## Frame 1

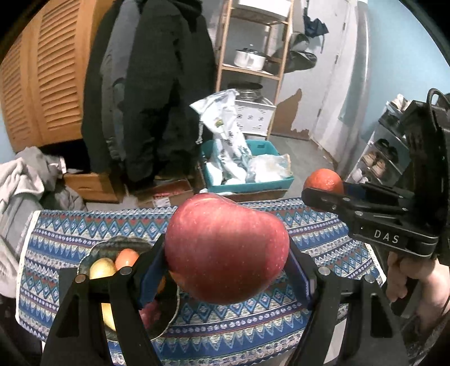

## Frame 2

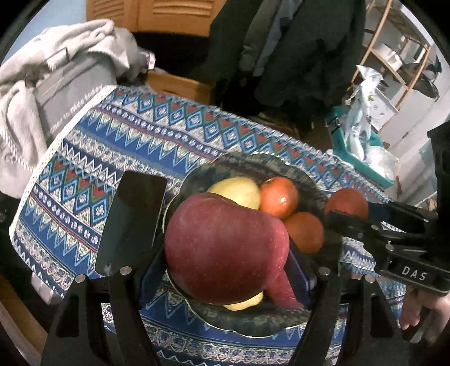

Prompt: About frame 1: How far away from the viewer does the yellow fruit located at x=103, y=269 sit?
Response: Around 26.1 centimeters

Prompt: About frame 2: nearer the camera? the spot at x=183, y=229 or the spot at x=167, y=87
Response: The spot at x=183, y=229

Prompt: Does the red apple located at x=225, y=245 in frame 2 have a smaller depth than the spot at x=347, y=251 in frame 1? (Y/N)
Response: Y

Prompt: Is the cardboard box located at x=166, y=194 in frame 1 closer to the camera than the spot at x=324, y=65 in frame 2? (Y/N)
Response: N

